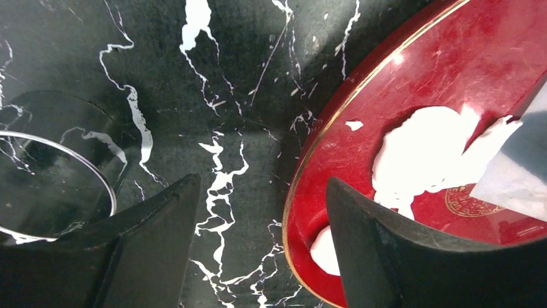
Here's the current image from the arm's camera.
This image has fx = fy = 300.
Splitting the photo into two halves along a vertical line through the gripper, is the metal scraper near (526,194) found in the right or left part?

right

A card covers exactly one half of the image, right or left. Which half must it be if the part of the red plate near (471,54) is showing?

left

